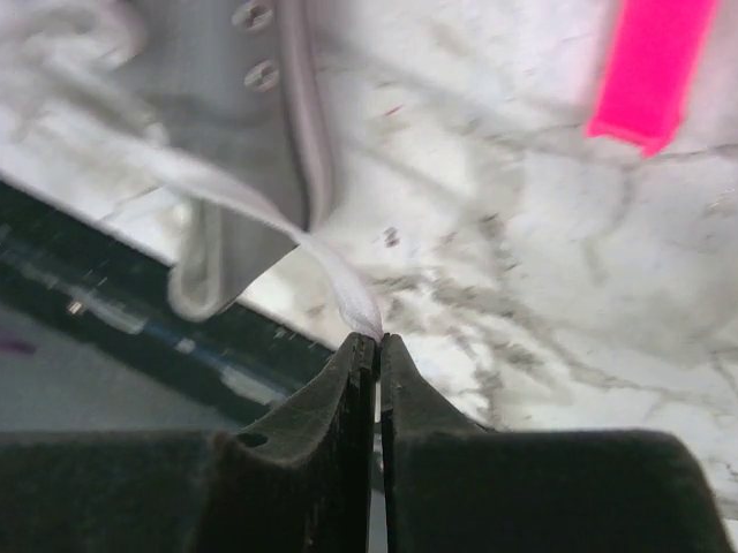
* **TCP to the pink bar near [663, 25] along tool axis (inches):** 2.5
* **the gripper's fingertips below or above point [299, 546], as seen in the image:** above
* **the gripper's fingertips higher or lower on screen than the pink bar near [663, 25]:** lower
